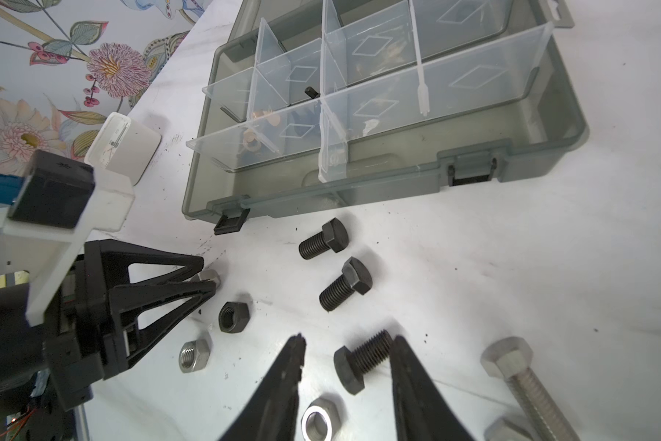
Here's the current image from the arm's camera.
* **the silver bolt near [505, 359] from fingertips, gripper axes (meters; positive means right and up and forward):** [+0.087, -0.038, +0.020]
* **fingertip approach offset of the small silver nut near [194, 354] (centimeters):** 8.2
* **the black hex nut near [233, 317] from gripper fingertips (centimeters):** 17.4
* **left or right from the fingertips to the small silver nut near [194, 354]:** left
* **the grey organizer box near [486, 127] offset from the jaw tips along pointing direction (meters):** 0.134
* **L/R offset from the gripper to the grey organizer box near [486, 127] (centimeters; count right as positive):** +11.3
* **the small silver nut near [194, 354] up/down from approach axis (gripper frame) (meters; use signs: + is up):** -0.121
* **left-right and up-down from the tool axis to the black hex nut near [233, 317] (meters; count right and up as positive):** [-0.099, -0.100]
